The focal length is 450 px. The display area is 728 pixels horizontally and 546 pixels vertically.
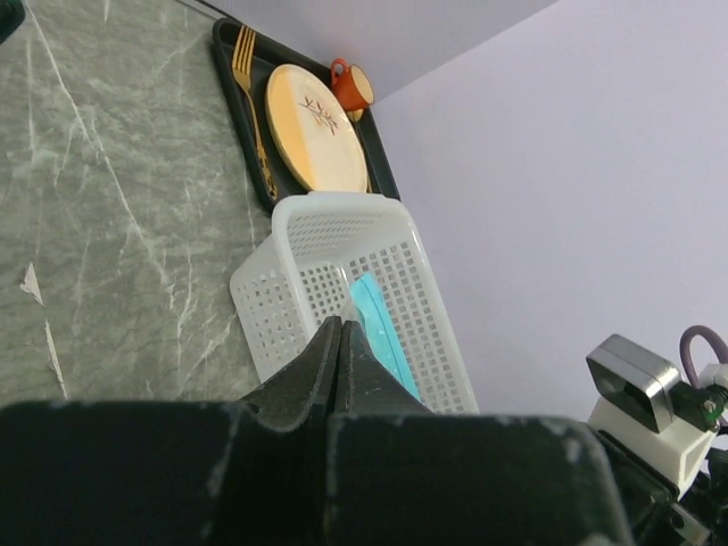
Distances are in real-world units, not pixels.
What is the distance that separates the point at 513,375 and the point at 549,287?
172 mm

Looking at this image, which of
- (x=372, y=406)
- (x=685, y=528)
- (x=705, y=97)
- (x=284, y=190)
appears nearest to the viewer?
(x=372, y=406)

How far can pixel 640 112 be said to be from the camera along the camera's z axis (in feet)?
2.13

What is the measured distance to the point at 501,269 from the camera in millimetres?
776

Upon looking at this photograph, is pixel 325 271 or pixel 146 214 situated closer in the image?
pixel 146 214

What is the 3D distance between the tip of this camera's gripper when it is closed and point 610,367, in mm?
169

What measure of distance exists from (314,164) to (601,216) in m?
0.45

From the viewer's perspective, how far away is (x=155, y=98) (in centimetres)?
40.1

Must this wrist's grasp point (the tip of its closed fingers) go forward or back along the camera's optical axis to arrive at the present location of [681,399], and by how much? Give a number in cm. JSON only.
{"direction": "forward", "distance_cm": 7.3}

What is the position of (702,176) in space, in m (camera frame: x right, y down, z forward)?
(0.483, -0.141, 0.625)

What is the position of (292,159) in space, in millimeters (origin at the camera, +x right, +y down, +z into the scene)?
(-84, -141, 539)

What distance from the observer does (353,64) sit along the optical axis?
706 millimetres

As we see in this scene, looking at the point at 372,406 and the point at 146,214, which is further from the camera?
the point at 146,214

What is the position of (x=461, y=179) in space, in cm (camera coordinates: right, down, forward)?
(17.6, -17.2, 79.1)

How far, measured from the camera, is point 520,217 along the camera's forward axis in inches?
29.56

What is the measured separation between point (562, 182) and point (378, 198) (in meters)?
0.39

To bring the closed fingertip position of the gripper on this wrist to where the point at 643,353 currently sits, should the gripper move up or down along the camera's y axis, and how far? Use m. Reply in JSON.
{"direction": "down", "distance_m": 0.024}

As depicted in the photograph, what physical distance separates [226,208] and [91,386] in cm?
20.9

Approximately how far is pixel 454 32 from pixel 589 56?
8.23 inches

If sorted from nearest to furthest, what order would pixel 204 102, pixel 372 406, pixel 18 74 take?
1. pixel 372 406
2. pixel 18 74
3. pixel 204 102

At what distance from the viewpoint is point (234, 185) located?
456mm

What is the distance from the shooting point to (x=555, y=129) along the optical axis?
2.321 feet

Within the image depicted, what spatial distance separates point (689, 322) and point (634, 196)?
204mm

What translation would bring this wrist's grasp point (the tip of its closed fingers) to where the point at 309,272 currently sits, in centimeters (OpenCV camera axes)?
(-5.4, -2.2, 36.3)

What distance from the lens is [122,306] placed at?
1.045ft

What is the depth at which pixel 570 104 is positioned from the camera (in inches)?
27.27

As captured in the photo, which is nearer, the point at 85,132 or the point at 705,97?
the point at 85,132
